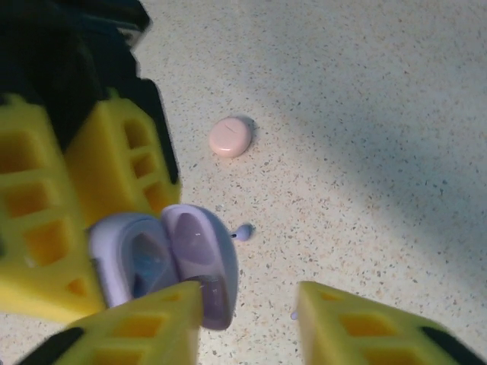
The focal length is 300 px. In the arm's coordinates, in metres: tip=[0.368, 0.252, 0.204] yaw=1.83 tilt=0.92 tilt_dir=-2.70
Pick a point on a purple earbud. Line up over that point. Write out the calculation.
Purple earbud: at (244, 231)
Spot straight below the gripper: (249, 296)
Offset right in the picture ~ -0.047 m
Offset up in the picture ~ 0.077 m
Picture right, in the arm's axes = (cos(yaw), sin(yaw)) = (cos(1.83), sin(1.83)) = (-0.256, 0.967)
Picture up, in the arm's axes = (-sin(yaw), cos(yaw)) = (-0.967, -0.256)
Move = offset right * picture right + offset up * picture up = -0.047 * (-0.256, 0.967) + 0.077 * (-0.967, -0.256) = (-0.062, -0.065) m
New position = tip + move = (0.368, 0.252) + (-0.062, -0.065) = (0.306, 0.187) m
Length of the move = sqrt((-0.062)**2 + (-0.065)**2) = 0.090 m
Lined up to begin with (within 0.02 m)? 0.090 >= 0.02, so no
